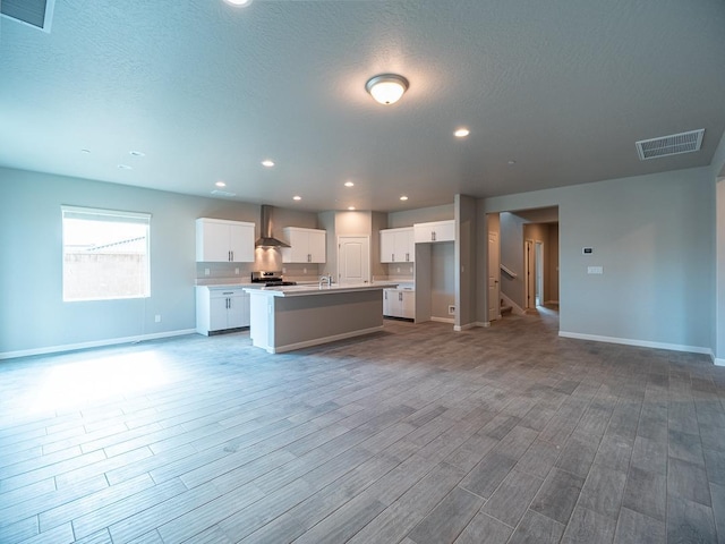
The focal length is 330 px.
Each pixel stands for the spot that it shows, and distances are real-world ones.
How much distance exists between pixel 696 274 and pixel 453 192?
13.0ft

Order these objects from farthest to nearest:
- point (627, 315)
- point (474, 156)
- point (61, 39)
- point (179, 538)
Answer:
point (627, 315)
point (474, 156)
point (61, 39)
point (179, 538)

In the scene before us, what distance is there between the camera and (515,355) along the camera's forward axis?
16.2ft

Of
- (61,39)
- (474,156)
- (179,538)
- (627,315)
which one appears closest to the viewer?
(179,538)

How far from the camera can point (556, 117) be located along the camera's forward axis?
323 centimetres

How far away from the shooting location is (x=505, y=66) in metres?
2.40

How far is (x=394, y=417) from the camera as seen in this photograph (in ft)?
9.57

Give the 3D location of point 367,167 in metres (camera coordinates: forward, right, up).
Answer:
(4.88, 0.08, 1.55)

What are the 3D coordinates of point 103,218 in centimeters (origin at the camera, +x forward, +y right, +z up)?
(575, -450, 94)

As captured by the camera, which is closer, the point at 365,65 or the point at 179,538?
the point at 179,538

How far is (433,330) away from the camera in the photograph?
6855mm

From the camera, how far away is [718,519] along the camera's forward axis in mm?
1752

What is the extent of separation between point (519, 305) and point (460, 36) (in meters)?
8.52

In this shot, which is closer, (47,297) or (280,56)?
(280,56)

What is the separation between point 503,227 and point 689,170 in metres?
4.79

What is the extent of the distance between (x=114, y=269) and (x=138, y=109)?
155 inches

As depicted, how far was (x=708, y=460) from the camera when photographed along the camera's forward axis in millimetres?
2270

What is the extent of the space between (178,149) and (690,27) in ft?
15.6

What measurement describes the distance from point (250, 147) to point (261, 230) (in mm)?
3934

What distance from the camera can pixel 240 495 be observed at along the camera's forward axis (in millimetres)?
1938

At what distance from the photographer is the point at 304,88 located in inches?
107

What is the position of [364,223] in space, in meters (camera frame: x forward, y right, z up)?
(8.77, 0.05, 1.28)

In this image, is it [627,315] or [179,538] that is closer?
[179,538]
